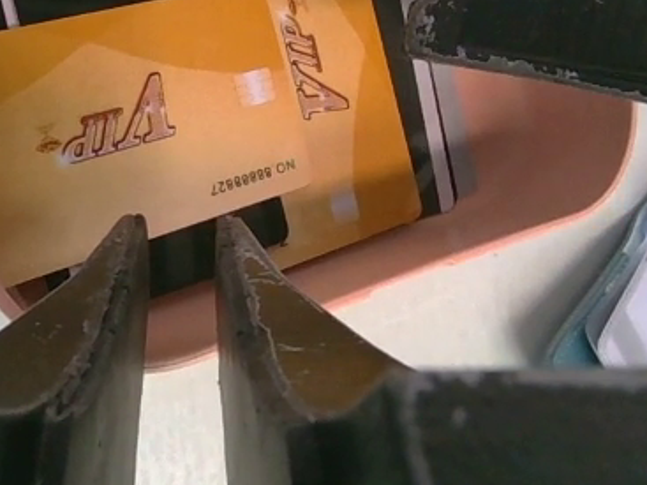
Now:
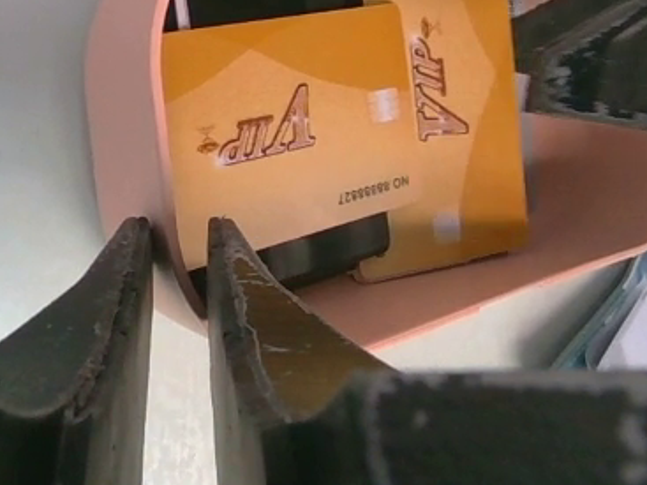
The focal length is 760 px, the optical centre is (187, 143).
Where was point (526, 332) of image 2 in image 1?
[522, 310]
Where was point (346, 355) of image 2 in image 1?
on the gripper
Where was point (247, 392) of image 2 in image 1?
on the gripper
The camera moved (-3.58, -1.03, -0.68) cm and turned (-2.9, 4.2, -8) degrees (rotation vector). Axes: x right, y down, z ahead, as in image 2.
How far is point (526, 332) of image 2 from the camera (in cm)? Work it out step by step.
Match in image 1: (522, 310)
Lens distortion: small
With the camera's turn undone = (522, 310) rotated by (2.9, -4.2, 8) degrees = (432, 305)
Shift in x = 432 - 526 = -94 px
Pixels from centre = 432 - 187 = 245 px
Depth = (focal length * move right - pixels from centre * move ahead) / shift = (760 * (-3.58) - 245 * (-0.68)) / (-94) = (-2720.8 - (-166.6)) / (-94) = -2554.2 / (-94) = 27.2 cm
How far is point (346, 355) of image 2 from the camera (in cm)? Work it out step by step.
Match in image 1: it moves with the camera, so can't triangulate
Depth by eye ~ 8.1 cm
